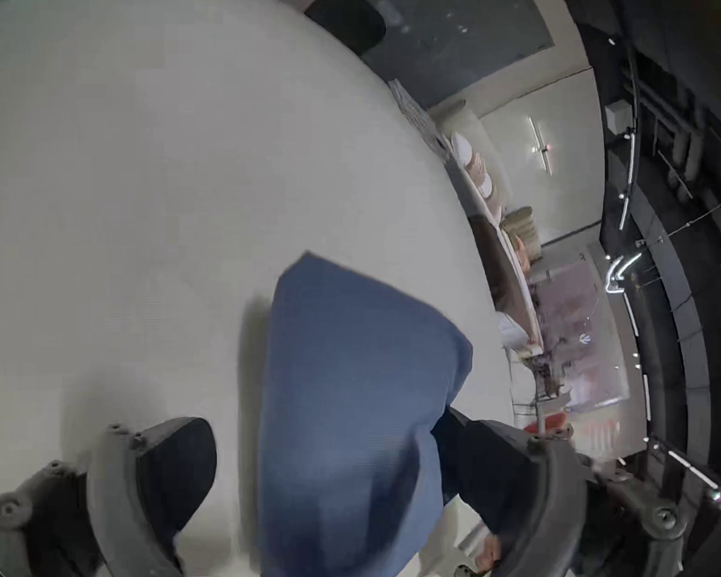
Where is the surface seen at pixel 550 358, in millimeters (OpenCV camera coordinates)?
(5599, 1938, 6146)

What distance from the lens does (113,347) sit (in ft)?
0.23

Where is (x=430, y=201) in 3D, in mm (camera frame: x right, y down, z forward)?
(147, -181, 512)

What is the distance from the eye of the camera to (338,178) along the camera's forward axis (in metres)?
0.25

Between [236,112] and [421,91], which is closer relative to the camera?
[236,112]

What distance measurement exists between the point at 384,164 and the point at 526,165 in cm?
380.4

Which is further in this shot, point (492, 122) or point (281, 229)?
point (492, 122)

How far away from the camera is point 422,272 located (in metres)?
0.33

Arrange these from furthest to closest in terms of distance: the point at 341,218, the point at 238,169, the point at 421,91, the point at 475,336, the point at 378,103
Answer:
the point at 421,91, the point at 378,103, the point at 475,336, the point at 341,218, the point at 238,169

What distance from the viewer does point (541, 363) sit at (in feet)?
20.31

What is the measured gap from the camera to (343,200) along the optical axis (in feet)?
0.79

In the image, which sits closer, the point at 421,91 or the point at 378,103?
the point at 378,103

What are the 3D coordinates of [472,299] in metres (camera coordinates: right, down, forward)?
(0.235, 0.020, 0.514)

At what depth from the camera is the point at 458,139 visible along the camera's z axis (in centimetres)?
236.0

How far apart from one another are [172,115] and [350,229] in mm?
175

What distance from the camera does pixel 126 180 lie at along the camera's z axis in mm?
91

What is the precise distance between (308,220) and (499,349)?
24.37 inches

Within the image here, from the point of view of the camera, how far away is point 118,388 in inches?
2.66

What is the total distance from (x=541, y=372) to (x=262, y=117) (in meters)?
8.35

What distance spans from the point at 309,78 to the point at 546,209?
492.7 centimetres

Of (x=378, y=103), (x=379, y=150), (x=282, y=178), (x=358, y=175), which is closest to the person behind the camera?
(x=282, y=178)

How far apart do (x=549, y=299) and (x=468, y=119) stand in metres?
6.00

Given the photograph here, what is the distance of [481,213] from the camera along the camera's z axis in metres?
1.78
